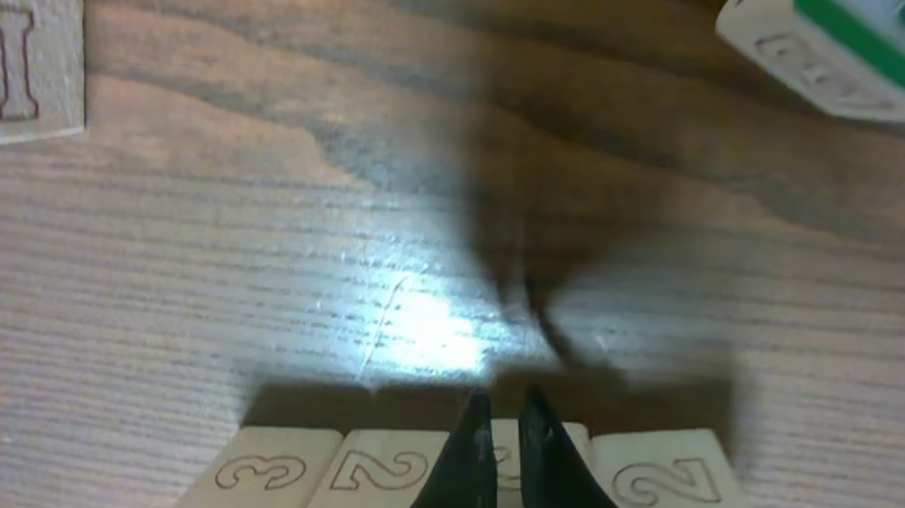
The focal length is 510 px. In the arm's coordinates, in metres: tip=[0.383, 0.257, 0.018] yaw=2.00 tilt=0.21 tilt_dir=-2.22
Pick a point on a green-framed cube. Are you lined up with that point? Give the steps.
Green-framed cube: at (863, 41)
Where the gripper would land: (502, 369)
Offset right in the image ≈ 0.051 m
Offset up in the image ≈ 0.068 m
Image right, in the arm's axes = (cos(yaw), sin(yaw)) = (cos(2.00), sin(2.00)) = (-0.416, 0.909)
Image up, in the arm's axes = (-sin(yaw), cos(yaw)) = (-0.909, -0.416)
Move = offset right × image right + offset up × image up = 0.051 × (-0.416, 0.909) + 0.068 × (-0.909, -0.416) = (-0.083, 0.018) m
New position = tip + move = (0.383, 0.257) + (-0.083, 0.018) = (0.300, 0.275) m
Distance to move = √((-0.083)² + 0.018²) = 0.085 m
Lined up (within 0.02 m)? 0.085 ≥ 0.02, so no
